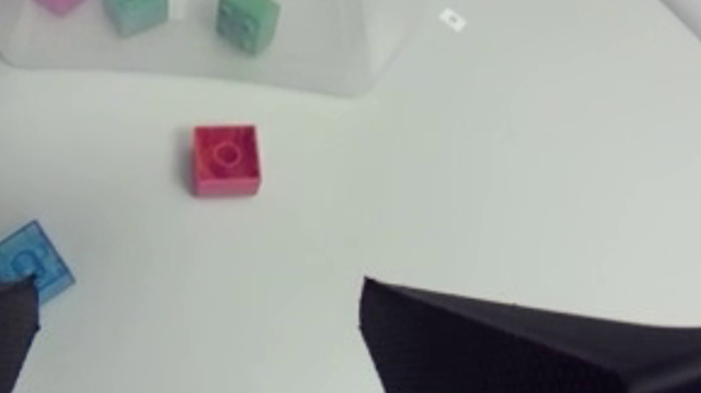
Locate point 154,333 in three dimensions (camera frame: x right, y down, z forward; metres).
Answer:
(-0.089, 0.066, 0.242)

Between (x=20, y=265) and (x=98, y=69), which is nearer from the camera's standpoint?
(x=20, y=265)

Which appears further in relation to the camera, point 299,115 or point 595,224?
point 595,224

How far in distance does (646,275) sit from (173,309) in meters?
0.306

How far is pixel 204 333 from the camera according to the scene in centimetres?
25.0

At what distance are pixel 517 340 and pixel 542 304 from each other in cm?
25.6

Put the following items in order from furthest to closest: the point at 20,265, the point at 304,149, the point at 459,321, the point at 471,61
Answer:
the point at 471,61, the point at 304,149, the point at 20,265, the point at 459,321

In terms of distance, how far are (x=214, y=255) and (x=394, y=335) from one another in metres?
0.174

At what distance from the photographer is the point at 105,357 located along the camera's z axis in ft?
0.756

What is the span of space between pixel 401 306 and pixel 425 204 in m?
0.209

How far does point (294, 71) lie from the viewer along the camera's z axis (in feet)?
0.991

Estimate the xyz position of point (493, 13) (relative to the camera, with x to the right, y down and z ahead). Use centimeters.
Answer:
(11.6, -13.6, 40.1)

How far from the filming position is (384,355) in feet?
0.375

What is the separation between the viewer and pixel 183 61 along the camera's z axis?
288mm

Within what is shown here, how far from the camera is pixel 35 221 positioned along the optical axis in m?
0.223

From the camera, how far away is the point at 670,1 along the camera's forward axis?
514 millimetres

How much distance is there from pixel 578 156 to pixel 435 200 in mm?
126

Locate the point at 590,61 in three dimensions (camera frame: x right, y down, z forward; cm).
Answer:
(20.1, -10.2, 41.3)

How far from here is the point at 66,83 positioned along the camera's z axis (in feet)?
0.921

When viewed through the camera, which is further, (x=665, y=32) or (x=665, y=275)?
(x=665, y=32)

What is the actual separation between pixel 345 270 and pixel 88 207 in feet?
0.445

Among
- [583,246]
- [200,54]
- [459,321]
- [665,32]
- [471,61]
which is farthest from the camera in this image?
[665,32]

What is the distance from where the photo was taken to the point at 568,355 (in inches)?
2.50
